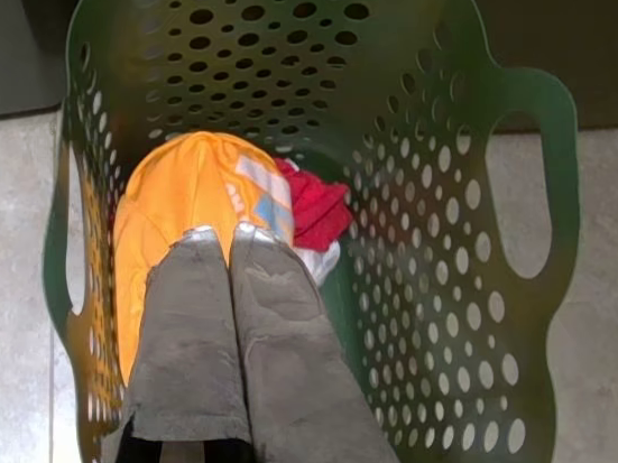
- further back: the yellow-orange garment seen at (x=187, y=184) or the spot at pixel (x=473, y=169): yellow-orange garment seen at (x=187, y=184)
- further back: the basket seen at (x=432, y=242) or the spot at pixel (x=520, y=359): basket seen at (x=432, y=242)
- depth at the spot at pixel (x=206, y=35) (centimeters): 56
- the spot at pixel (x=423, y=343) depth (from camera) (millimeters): 589
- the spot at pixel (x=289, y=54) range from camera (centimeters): 59
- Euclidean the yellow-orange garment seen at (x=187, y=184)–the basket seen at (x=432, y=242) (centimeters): 20
